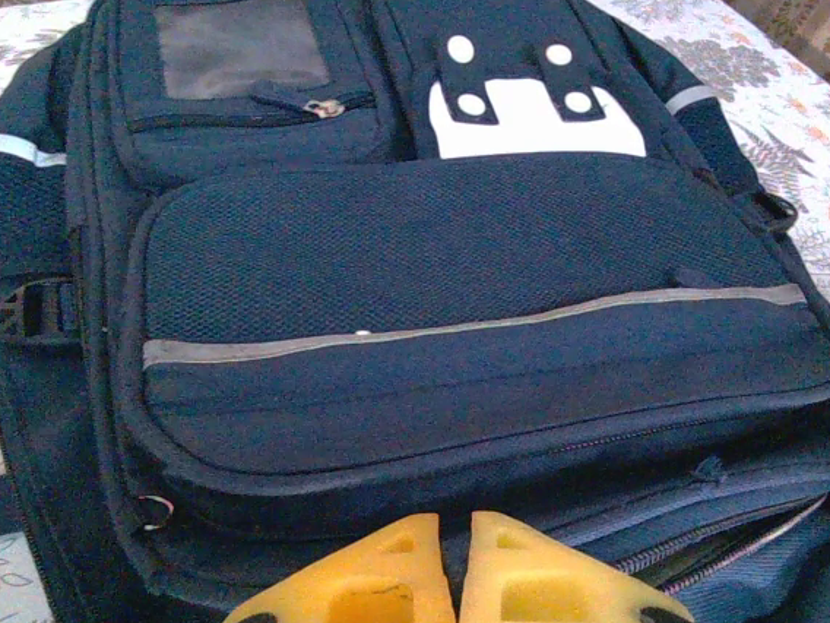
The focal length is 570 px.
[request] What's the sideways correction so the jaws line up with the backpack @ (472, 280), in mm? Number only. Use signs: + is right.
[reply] +6
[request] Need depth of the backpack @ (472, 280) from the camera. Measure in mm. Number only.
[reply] 196
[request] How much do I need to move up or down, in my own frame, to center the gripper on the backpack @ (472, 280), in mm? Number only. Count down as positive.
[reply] -4
